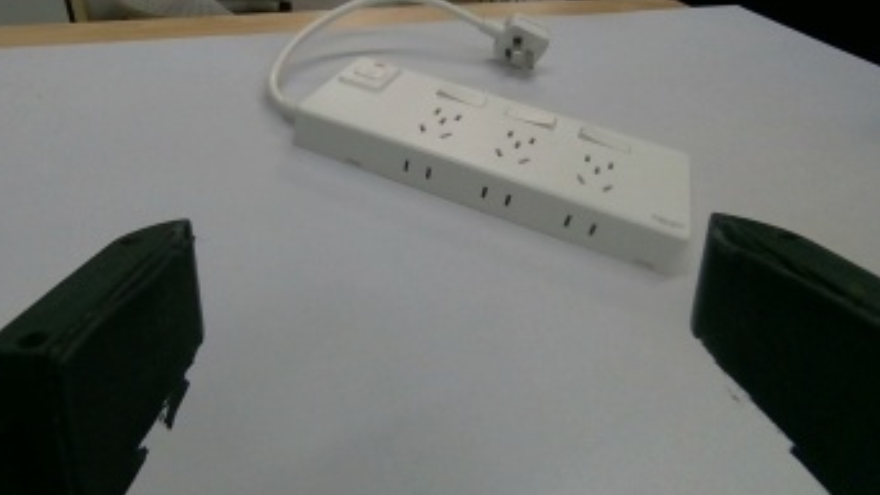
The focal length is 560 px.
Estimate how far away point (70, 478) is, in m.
0.061
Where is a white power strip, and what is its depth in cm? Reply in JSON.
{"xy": [578, 180], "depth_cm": 28.6}
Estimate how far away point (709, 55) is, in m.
0.523
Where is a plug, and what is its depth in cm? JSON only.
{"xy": [522, 42], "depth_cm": 42.5}
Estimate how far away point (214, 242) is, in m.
0.255
